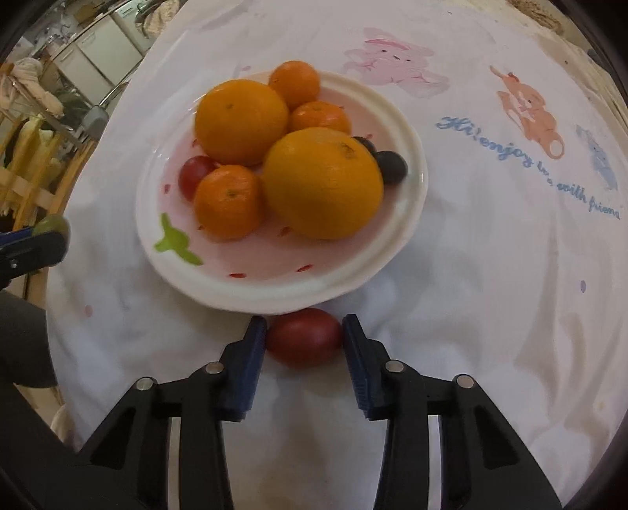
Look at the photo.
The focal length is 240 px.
Straight-line distance, the spot at pixel 444,226 to the red tomato at 194,175: 6 inches.
The actual distance between the spot at pixel 219,317 and the spot at pixel 318,56 is close to 10 inches.
Of the spot at pixel 245,458 and the red tomato at 194,175, nearest the camera position is the spot at pixel 245,458.
The spot at pixel 219,317 sits 5 inches from the camera.
The camera is separated from the spot at pixel 318,56 by 7 inches.
